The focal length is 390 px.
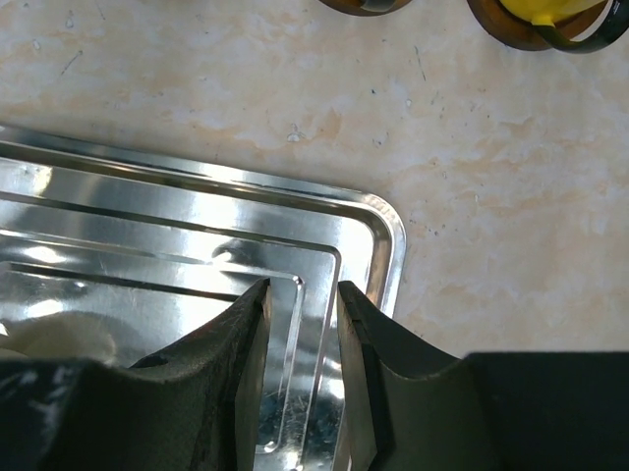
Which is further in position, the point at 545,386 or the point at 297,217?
the point at 297,217

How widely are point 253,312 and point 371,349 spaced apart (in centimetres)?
4.1

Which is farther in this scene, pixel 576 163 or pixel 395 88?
pixel 576 163

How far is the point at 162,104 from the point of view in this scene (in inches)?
9.68

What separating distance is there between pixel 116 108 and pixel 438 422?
26.3cm

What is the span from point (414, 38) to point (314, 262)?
16.9 cm

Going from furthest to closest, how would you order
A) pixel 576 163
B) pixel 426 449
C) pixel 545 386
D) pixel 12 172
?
pixel 576 163 > pixel 12 172 > pixel 426 449 > pixel 545 386

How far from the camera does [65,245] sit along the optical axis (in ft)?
0.802

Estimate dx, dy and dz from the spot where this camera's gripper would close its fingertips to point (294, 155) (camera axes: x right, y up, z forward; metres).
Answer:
(-0.010, 0.076, 0.110)

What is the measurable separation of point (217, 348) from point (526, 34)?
294 mm

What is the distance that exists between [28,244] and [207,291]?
0.380ft

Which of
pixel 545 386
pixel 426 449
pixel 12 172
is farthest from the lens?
pixel 12 172

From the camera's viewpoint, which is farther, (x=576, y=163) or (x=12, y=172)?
(x=576, y=163)

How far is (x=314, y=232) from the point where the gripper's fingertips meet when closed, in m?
0.118

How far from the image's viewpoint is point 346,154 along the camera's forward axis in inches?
10.37

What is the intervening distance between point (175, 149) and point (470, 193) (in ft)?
0.677

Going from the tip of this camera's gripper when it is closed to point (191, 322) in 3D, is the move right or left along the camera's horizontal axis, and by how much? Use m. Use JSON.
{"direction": "left", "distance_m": 0.079}

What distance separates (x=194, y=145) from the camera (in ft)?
0.822

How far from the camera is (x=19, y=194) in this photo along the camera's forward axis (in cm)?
23.8

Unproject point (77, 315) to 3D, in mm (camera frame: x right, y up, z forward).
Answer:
(-155, -50, 249)

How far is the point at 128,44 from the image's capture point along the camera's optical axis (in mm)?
240

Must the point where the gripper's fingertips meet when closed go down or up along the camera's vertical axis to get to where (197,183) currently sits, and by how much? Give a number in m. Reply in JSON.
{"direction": "up", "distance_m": 0.056}

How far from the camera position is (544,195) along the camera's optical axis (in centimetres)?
28.5

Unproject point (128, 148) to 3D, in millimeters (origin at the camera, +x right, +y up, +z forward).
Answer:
(-119, 57, 244)

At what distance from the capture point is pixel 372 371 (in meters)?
0.077

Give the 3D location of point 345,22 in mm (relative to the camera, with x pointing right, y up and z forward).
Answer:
(21, 145, 256)

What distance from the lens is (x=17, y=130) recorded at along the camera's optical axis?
9.07 inches
